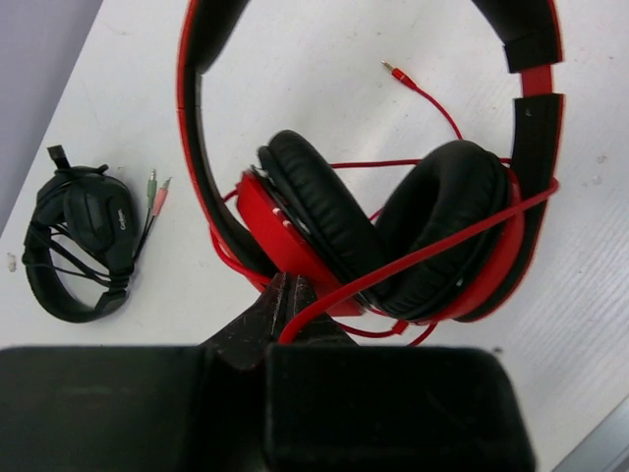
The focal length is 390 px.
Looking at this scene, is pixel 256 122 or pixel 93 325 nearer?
pixel 256 122

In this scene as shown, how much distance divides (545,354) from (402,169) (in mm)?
180

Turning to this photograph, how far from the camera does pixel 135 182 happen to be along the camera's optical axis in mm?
473

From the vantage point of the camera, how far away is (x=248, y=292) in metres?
0.397

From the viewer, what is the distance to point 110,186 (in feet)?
1.402

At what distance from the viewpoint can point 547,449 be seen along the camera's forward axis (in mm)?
279

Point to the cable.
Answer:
(422, 253)

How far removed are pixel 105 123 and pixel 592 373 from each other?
575mm

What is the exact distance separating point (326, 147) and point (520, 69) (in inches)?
8.43

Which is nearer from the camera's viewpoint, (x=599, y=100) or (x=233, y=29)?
(x=233, y=29)

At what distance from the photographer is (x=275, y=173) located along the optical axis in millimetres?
159

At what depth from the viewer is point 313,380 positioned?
33mm

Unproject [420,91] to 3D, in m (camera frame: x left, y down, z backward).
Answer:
(-0.096, -0.125, -0.325)

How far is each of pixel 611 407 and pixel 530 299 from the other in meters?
0.086

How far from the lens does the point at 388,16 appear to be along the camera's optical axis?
34.1cm

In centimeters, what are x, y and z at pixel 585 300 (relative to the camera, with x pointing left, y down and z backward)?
(-19.8, 4.3, -27.2)

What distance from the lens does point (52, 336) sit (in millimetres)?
537
